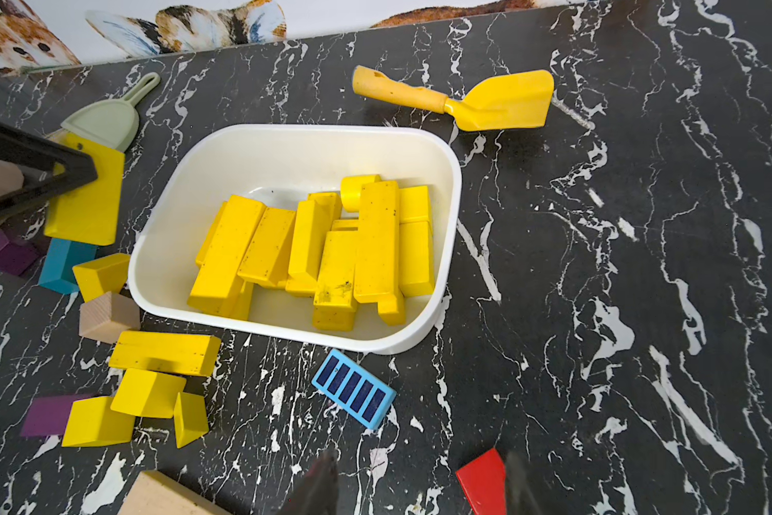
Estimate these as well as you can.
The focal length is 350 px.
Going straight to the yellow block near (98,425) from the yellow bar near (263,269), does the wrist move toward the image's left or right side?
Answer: Left.
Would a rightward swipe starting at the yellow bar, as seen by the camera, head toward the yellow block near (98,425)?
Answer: No.
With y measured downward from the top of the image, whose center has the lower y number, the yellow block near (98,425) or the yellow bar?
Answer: The yellow bar.
